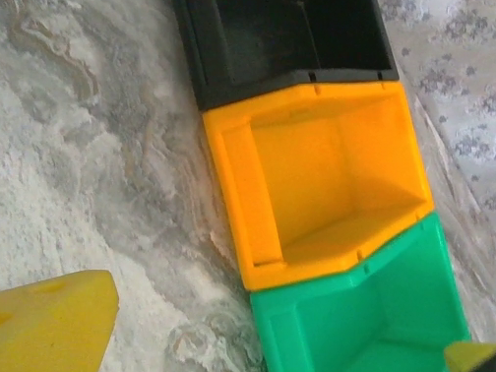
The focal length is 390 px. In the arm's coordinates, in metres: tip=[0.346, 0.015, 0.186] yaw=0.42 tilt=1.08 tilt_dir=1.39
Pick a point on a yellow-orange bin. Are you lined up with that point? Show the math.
Yellow-orange bin: at (319, 163)
Where the gripper would land if lowered straight down: (76, 291)
Gap right in the image ≈ 0.186 m
Gap up in the image ≈ 0.116 m
Image right, in the arm's axes = (cos(yaw), sin(yaw)) = (cos(0.42), sin(0.42)) = (0.913, 0.408)
Image up, in the arm's axes = (-sin(yaw), cos(yaw)) = (-0.408, 0.913)
Move = gap right × image right + gap up × image up = 0.186 × (0.913, 0.408) + 0.116 × (-0.408, 0.913) = (0.122, 0.182) m
New position = tip + move = (0.346, 0.015) + (0.122, 0.182) = (0.468, 0.197) m
Length of the move = √(0.122² + 0.182²) = 0.219 m
Lined up (within 0.02 m)? 0.219 ≥ 0.02, so no
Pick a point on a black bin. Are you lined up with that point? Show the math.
Black bin: at (275, 3)
Where the gripper would land if lowered straight down: (76, 291)
Gap right in the image ≈ 0.121 m
Gap up in the image ≈ 0.263 m
Image right, in the arm's axes = (cos(yaw), sin(yaw)) = (cos(0.42), sin(0.42)) = (0.913, 0.408)
Image up, in the arm's axes = (-sin(yaw), cos(yaw)) = (-0.408, 0.913)
Move = gap right × image right + gap up × image up = 0.121 × (0.913, 0.408) + 0.263 × (-0.408, 0.913) = (0.003, 0.289) m
New position = tip + move = (0.346, 0.015) + (0.003, 0.289) = (0.349, 0.304) m
Length of the move = √(0.003² + 0.289²) = 0.289 m
Lined up (within 0.02 m)? 0.289 ≥ 0.02, so no
